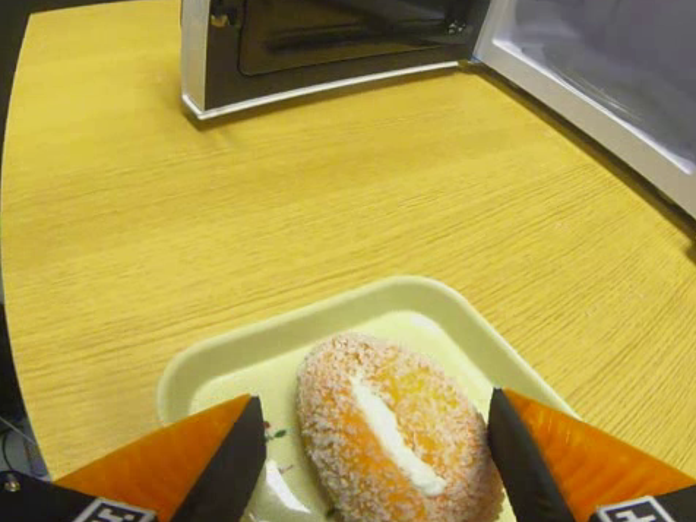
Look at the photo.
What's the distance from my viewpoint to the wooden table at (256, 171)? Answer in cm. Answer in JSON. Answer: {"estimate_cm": 28.1}
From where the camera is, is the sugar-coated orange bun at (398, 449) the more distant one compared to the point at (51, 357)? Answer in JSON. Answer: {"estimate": false}
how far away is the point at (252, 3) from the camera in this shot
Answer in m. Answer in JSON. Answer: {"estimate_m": 0.250}
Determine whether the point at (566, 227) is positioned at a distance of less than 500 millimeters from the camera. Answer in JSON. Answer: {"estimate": true}
